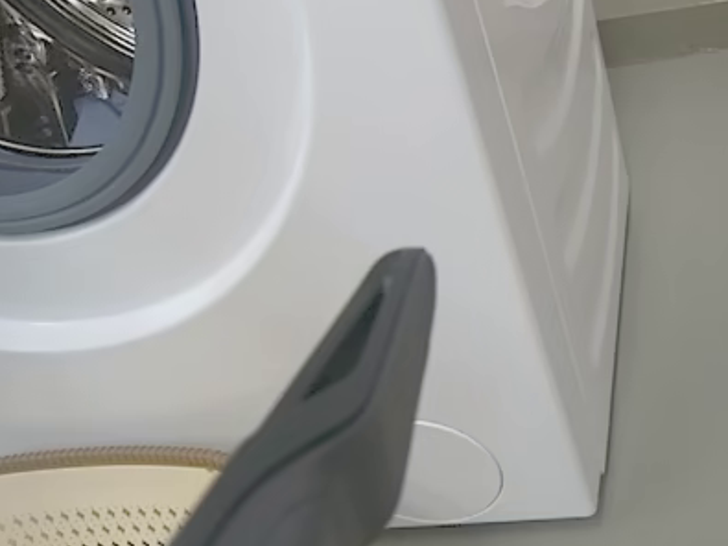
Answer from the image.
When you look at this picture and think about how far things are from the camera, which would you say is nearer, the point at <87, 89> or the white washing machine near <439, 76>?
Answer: The white washing machine near <439, 76>
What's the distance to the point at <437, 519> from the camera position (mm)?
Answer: 624 millimetres
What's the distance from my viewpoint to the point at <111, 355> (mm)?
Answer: 603 millimetres
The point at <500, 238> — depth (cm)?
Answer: 46.6 centimetres
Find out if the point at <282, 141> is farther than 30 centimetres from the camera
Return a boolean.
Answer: True
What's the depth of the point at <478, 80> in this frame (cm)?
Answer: 43.6 centimetres
